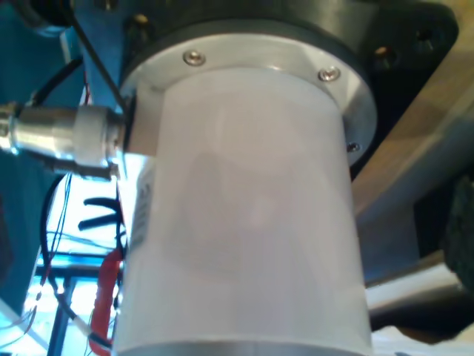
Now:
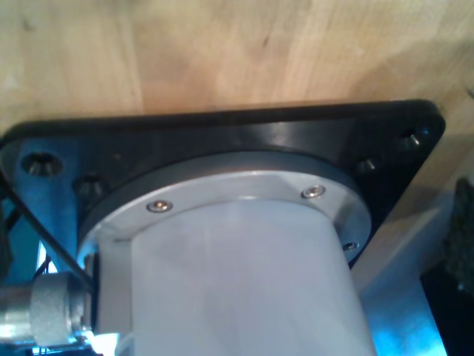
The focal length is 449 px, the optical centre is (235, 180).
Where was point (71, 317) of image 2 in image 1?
[106, 142]
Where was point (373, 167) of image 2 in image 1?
[388, 67]
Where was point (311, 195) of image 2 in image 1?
[327, 78]
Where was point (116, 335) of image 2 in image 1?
[143, 158]
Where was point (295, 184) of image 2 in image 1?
[314, 61]
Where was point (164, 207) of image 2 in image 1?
[198, 60]
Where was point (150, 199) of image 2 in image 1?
[187, 48]
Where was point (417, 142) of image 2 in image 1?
[431, 48]
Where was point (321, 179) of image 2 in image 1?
[338, 60]
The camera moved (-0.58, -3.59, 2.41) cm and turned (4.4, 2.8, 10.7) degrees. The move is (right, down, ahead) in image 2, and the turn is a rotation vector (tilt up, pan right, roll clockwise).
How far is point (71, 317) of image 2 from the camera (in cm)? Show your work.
In image 1: (106, 142)
Lens distortion: small
Without the rotation = (106, 142) rotated by (-4.4, -2.8, -10.7) degrees = (81, 203)
Disparity in y = 203 - 317 = -114 px
Pixels from centre = 203 - 180 = 23 px
Depth = (focal length × move down - pixels from centre × move ahead) / disparity = (449 × (-3.59) - 23 × 2.41) / (-114) = (-1611.91 - 55.43) / (-114) = -1667.34 / (-114) = 14.6 cm
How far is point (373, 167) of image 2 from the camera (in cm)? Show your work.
In image 1: (388, 67)
Lens distortion: small
Without the rotation = (388, 67) rotated by (-4.4, -2.8, -10.7) degrees = (342, 81)
Disparity in y = 81 - 167 = -86 px
Pixels from centre = 81 - 180 = -99 px
Depth = (focal length × move down - pixels from centre × move ahead) / disparity = (449 × (-3.59) - (-99) × 2.41) / (-86) = (-1611.91 - (-238.59)) / (-86) = -1373.32 / (-86) = 16.0 cm
